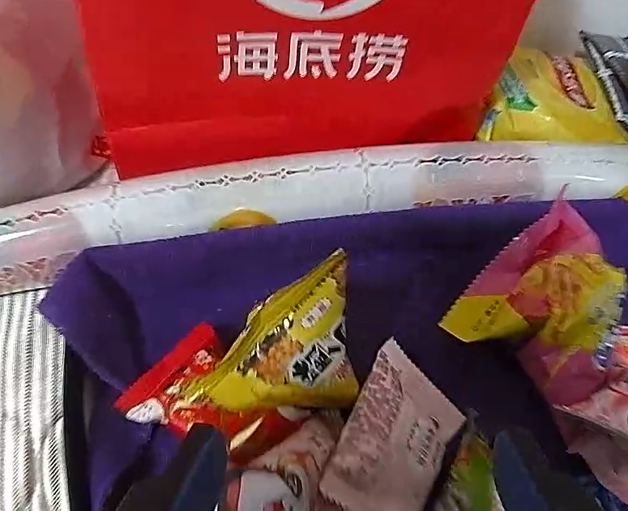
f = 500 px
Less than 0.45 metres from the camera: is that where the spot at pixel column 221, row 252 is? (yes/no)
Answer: Yes.
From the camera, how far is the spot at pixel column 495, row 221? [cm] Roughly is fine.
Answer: The camera is 26 centimetres from the spot at pixel column 495, row 221.
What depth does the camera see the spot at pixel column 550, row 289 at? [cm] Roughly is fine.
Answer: 21 centimetres or so.
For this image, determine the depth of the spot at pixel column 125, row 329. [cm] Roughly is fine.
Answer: Approximately 22 centimetres.
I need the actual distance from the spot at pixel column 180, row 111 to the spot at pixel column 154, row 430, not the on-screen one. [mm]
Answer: It comes to 162 millimetres.
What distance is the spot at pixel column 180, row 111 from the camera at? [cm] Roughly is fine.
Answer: 26 centimetres from the camera.
